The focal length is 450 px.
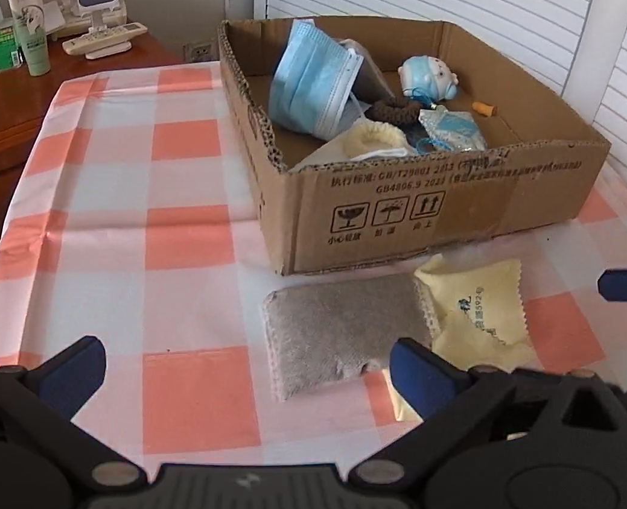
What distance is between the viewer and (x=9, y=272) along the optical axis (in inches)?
9.28

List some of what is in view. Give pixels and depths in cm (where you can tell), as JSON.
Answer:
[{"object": "small blue toy", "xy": [428, 75], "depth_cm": 36.6}, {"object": "table", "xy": [187, 216], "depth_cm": 28.8}, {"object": "grey cloth", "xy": [344, 331], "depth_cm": 22.3}, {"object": "blue face mask", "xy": [311, 78], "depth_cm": 32.2}, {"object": "cardboard box", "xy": [428, 216], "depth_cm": 25.7}, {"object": "brown hair tie", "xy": [395, 112]}]

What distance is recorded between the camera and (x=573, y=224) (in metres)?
0.326

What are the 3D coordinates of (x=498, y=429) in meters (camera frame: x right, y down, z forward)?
(0.042, 0.039, 0.089)

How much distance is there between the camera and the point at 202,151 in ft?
1.113

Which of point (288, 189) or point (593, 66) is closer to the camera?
point (288, 189)

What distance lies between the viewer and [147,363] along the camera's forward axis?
21.5 cm

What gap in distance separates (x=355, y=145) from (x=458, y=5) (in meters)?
0.438

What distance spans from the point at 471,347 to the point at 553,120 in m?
0.215

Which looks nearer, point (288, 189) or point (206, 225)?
point (288, 189)

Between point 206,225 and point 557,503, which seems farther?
point 206,225

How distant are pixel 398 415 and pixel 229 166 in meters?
0.216

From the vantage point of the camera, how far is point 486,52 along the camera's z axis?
1.268 feet

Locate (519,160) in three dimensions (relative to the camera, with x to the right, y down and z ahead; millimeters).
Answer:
(125, -54, 246)

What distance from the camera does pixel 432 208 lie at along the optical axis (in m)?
0.254

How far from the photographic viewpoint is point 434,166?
227 millimetres

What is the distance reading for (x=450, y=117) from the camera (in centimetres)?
33.4

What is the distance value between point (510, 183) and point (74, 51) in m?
0.610
